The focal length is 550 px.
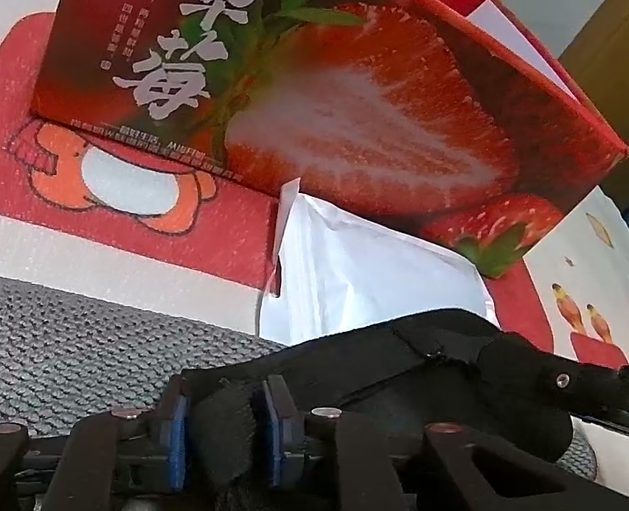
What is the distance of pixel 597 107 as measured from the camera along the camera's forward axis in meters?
0.777

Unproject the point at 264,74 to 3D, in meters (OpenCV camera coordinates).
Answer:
(-0.020, -0.078, 0.228)

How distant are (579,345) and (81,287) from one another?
0.351m

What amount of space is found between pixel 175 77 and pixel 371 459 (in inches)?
7.40

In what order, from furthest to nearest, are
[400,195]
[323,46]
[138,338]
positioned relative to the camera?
[400,195] → [323,46] → [138,338]

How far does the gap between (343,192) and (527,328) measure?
16.4 cm

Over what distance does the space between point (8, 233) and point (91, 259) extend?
0.034 metres

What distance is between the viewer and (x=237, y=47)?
8.51 inches

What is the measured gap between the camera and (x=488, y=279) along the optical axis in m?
0.359

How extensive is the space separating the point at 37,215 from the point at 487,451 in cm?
18.2

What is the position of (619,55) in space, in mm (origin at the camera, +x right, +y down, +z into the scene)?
(475, -296, 709)

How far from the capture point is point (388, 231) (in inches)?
11.17

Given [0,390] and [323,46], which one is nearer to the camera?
[0,390]

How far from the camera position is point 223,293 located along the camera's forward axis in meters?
0.225

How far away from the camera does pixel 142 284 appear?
0.206 meters

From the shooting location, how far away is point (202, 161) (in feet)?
0.853

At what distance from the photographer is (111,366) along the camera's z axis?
0.468 feet

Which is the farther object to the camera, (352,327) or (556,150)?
(556,150)

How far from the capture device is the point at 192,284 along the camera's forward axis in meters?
0.219

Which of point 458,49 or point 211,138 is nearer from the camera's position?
point 458,49

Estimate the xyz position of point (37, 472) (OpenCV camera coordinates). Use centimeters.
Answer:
(-4.5, 3.7, 7.9)

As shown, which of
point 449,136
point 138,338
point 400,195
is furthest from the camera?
point 400,195

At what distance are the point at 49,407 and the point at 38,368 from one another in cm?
1.1
